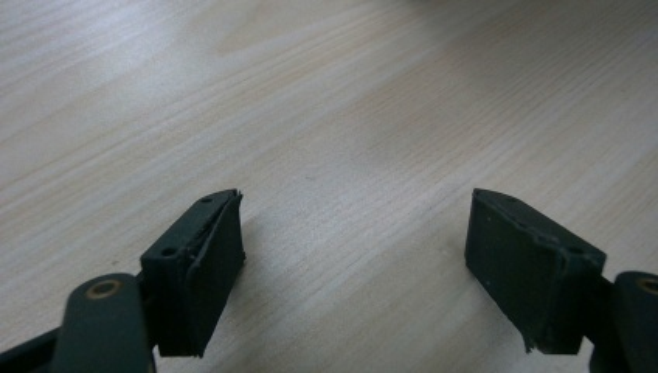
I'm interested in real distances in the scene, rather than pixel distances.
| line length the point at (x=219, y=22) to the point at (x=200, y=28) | 8 millimeters |
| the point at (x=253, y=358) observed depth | 94 millimeters |
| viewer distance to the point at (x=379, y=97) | 131 millimeters |
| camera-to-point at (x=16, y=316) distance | 97 millimeters |
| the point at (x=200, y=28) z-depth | 145 millimeters |
